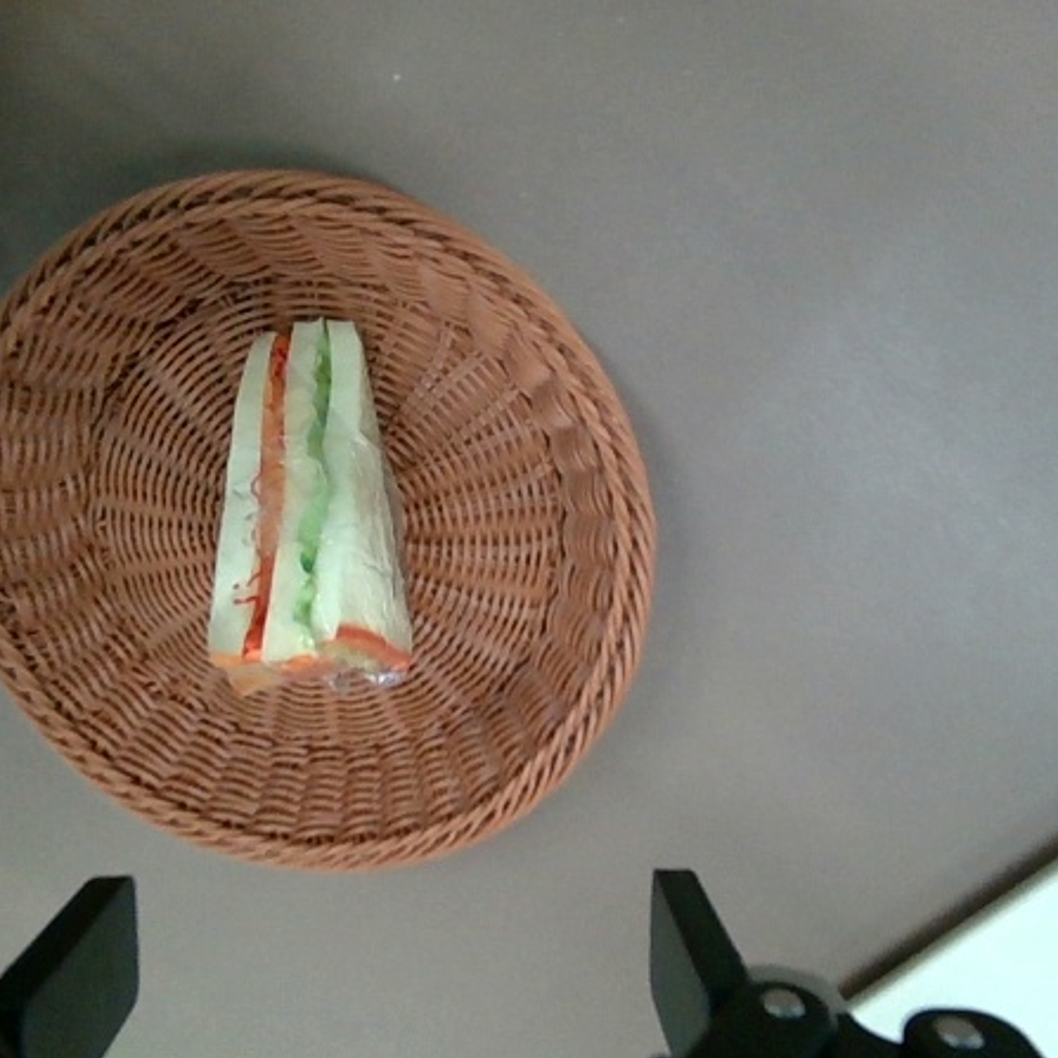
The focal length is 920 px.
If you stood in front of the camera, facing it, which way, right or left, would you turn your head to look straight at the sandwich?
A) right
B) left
A)
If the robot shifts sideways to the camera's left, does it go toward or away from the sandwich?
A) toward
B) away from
A)
